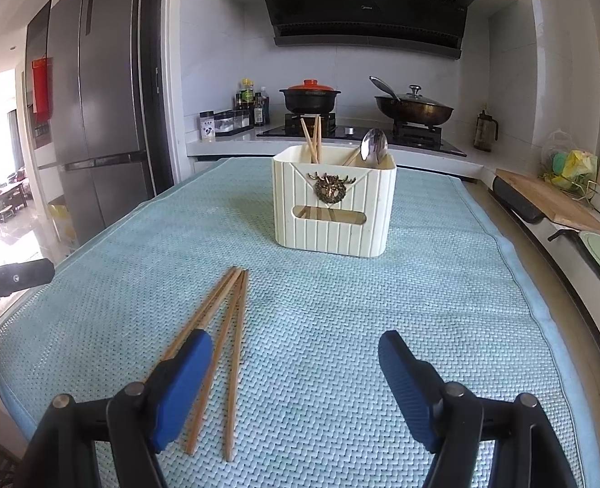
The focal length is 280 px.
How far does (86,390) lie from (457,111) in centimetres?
155.6

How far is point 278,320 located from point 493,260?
35.0cm

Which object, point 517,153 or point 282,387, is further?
point 517,153

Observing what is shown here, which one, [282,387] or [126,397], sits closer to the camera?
[126,397]

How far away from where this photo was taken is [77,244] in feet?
4.696

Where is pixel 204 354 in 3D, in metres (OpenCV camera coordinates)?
(-0.038, 0.044, 0.101)

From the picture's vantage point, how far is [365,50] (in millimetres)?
1082

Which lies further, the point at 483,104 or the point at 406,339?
the point at 483,104

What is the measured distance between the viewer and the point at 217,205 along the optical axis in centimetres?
53.8

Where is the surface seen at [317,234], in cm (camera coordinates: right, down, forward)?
(2.3, -1.3, 37.4)

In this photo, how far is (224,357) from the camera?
0.230m

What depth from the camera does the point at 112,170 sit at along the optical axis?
1.011m

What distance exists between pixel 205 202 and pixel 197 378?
515 millimetres

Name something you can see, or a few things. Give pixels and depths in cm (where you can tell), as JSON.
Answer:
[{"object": "steel spoon", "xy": [374, 147], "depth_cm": 40.0}, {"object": "cream ribbed plastic utensil holder", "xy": [335, 211], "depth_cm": 35.2}, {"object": "pale teal woven mat", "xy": [389, 329]}, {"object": "grey fridge", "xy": [103, 124], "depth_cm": 91.0}]

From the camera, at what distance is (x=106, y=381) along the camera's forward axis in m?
0.190

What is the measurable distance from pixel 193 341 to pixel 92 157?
4.571ft

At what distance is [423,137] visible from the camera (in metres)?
0.924

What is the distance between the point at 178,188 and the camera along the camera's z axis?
653 millimetres
